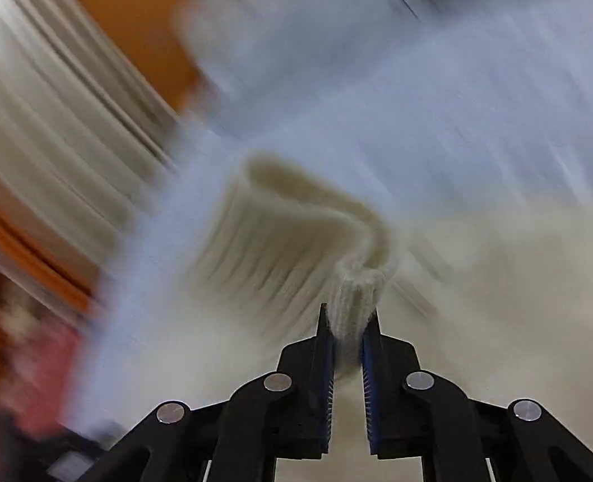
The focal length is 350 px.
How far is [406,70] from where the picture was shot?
0.466 m

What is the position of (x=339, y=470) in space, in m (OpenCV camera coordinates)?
(0.023, 0.150, 0.190)

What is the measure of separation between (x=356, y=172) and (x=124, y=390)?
0.415 meters

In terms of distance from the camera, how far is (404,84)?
0.442 m

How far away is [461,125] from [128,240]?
740 millimetres

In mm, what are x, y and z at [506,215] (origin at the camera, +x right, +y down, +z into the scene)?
(156, -18, 225)

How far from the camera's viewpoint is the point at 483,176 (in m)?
0.261

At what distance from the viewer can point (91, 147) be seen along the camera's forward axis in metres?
1.416

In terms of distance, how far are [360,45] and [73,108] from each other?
56.85 inches

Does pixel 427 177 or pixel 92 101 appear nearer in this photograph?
pixel 427 177

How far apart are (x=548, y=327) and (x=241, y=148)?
1.988 ft

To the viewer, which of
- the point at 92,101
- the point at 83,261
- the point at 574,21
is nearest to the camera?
the point at 574,21

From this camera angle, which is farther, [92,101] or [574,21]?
[92,101]

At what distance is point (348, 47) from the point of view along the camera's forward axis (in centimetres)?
64.9

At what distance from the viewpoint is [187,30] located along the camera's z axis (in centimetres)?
141.0

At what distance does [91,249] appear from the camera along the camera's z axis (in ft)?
4.272

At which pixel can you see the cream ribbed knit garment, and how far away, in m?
[515,301], 0.187 m

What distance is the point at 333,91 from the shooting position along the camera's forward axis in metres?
0.572
